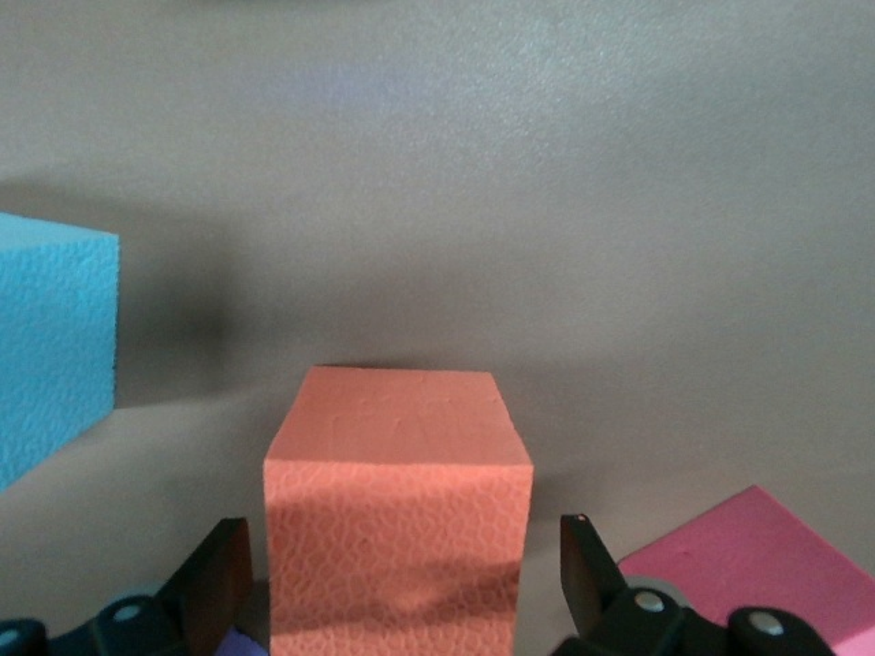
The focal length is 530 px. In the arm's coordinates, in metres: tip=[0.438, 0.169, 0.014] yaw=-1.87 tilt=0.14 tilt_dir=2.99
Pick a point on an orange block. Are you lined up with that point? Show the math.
Orange block: pixel (395, 526)
Going straight down, the gripper lands at: (405, 522)
Offset right in the picture: about 0.000 m
Offset up in the picture: about 0.027 m
Picture right, in the arm's axes = (cos(yaw), sin(yaw)) = (cos(-1.87), sin(-1.87)) = (-0.295, -0.956)
Picture up, in the arm's axes = (-sin(yaw), cos(yaw)) = (0.956, -0.295)
Move = offset right * picture right + offset up * picture up = 0.000 * (-0.295, -0.956) + 0.027 * (0.956, -0.295) = (0.026, -0.008) m
Goal = tip + move = (0.438, 0.169) + (0.026, -0.008) = (0.464, 0.161) m
Distance to move = sqrt(0.026^2 + (-0.008)^2) = 0.027 m
Lined up (within 0.02 m)? 0.027 >= 0.02, so no
